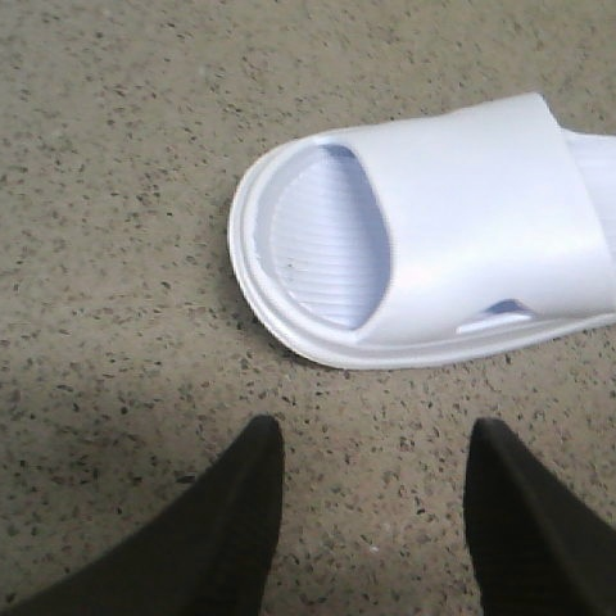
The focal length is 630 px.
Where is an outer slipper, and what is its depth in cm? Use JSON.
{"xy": [484, 230], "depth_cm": 21.3}
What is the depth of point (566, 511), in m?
0.08
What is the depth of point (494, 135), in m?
0.23
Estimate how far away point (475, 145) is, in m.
0.23
